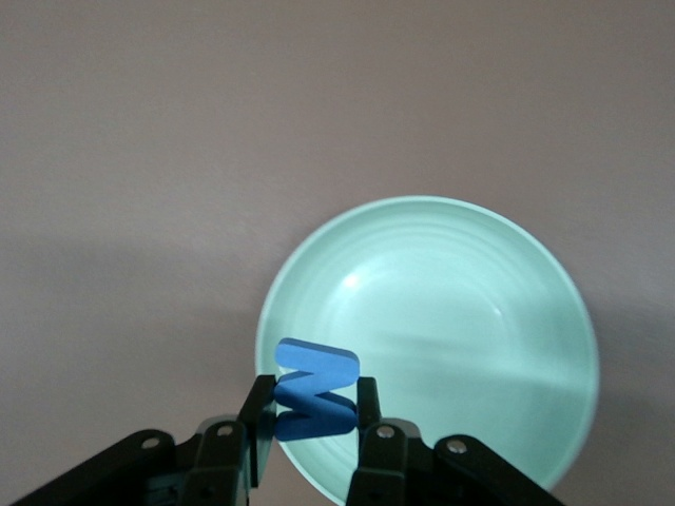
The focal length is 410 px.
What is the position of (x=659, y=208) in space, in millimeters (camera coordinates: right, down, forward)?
(199, -31, 252)

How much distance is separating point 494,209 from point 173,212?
0.742ft

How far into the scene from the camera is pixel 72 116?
317mm

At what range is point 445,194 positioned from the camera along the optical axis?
27.2 centimetres

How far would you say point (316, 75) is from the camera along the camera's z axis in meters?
0.289

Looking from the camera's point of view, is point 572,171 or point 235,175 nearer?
point 572,171

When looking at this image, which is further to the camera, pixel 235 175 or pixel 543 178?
pixel 235 175

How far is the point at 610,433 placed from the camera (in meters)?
0.250

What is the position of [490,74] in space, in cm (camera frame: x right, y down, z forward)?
(10.0, -12.3, 27.1)

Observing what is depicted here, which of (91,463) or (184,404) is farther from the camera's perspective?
(184,404)

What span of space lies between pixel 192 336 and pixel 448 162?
0.711ft

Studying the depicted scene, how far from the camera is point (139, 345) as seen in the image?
29.9 centimetres

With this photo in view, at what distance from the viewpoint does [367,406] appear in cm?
13.6

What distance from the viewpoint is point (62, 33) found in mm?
322

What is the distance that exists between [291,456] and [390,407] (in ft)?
0.227

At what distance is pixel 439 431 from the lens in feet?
0.849

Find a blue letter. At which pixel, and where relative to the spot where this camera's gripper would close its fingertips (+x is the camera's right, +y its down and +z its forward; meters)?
(314, 390), offset (0.001, -0.015, -0.021)

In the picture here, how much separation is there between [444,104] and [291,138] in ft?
0.353
